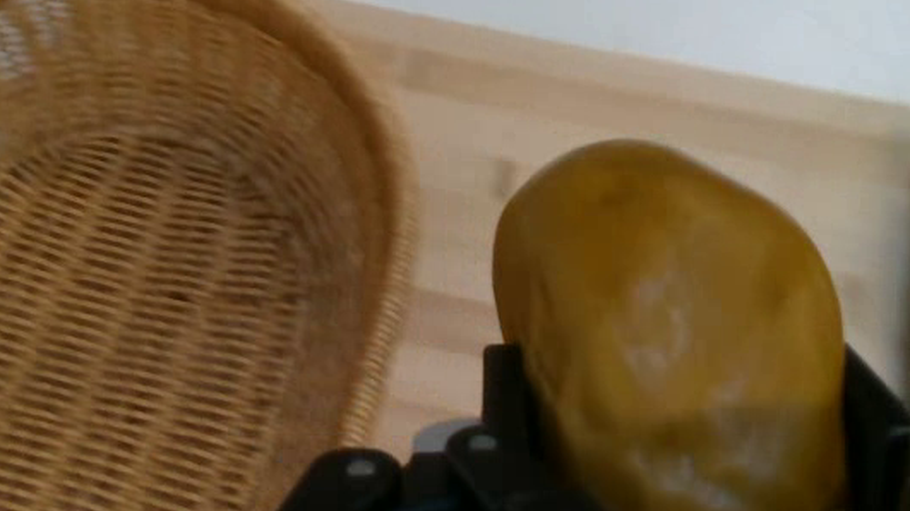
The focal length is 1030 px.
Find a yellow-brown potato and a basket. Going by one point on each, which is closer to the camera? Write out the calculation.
Yellow-brown potato: at (670, 309), depth ≈ 15.6 cm
Basket: at (172, 180), depth ≈ 44.3 cm
Depths: 15.6 < 44.3
Answer: yellow-brown potato
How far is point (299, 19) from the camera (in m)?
0.40
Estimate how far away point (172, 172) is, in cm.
44.5
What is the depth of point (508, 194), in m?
0.45
